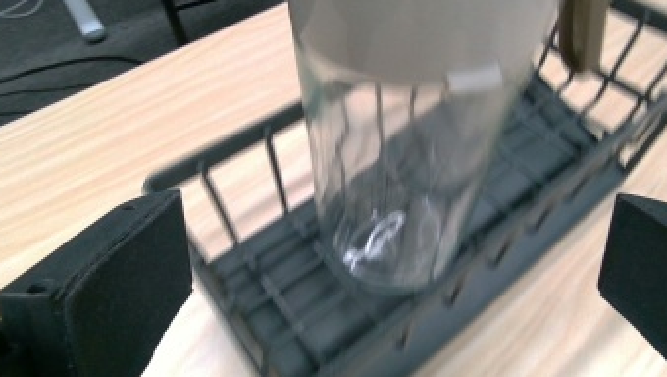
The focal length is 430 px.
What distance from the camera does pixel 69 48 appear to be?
4.849ft

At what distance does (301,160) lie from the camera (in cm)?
27.9

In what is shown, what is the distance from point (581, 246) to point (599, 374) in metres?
0.069

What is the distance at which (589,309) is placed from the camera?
21.1 cm

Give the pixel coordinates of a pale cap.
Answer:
[426,14]

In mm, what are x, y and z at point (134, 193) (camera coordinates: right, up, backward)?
(-126, -3, -276)

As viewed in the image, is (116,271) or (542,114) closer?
(116,271)

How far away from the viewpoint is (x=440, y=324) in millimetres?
205

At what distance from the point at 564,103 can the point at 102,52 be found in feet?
5.133

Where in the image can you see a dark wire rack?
(487, 273)

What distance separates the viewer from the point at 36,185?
0.284 meters

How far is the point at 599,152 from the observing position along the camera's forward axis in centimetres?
17.0

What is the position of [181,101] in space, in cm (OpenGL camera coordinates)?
(-11.3, 6.6, -32.5)

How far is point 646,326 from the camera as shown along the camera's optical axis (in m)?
0.071

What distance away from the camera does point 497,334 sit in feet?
0.680

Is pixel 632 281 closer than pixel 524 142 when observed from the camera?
Yes

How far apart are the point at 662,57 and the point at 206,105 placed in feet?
1.176

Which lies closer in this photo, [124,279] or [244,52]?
[124,279]

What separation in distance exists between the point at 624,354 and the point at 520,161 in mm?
107
